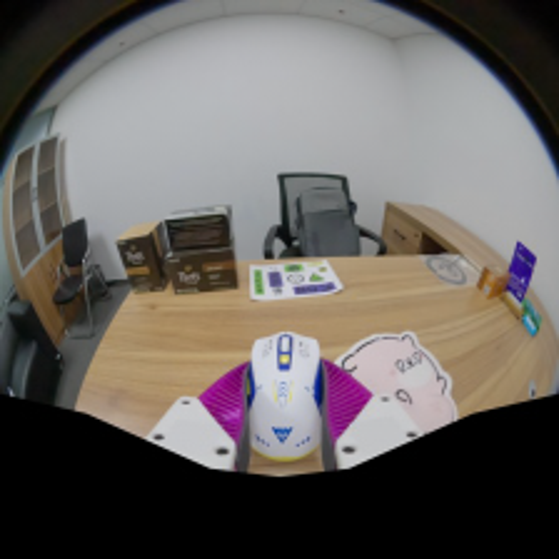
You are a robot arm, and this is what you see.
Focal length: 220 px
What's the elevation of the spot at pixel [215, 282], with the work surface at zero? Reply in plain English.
Its height is 2.4 centimetres.
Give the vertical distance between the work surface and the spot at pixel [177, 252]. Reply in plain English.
It's 9.9 centimetres up.
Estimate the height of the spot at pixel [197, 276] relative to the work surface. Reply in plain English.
Its height is 4.6 centimetres.
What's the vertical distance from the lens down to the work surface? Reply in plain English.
The camera is at 28.4 centimetres.
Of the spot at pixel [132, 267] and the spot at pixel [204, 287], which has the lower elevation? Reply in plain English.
It's the spot at pixel [204, 287].
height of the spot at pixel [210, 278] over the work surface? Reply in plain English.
It's 3.6 centimetres up.
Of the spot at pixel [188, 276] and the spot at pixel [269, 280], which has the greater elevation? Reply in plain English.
The spot at pixel [188, 276] is higher.
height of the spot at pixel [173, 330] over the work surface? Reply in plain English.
Its height is 0.0 centimetres.
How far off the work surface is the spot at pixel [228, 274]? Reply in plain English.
It's 4.2 centimetres up.
